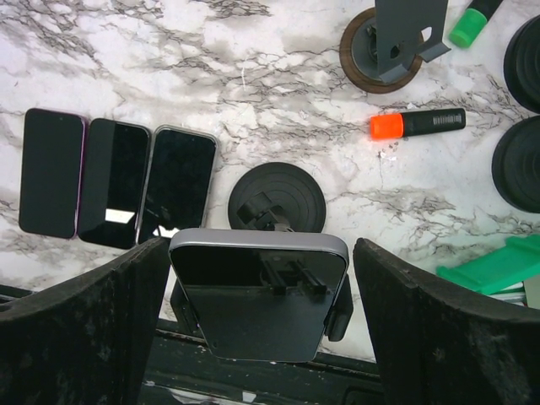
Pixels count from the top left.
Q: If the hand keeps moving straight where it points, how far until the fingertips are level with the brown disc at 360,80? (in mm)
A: 261 millimetres or so.
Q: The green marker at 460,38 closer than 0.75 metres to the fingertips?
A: yes
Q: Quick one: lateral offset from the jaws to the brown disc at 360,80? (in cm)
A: About 10.5 centimetres right, I think.
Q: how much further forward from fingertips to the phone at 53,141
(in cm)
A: 21.7 centimetres in the pointing direction.
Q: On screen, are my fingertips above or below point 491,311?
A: In the picture, the fingertips are above point 491,311.
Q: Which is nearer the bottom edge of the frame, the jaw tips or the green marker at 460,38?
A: The jaw tips are closer to the bottom edge than the green marker at 460,38.
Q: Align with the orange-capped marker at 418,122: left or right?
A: Right!
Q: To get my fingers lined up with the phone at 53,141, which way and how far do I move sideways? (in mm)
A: Probably 243 millimetres left.
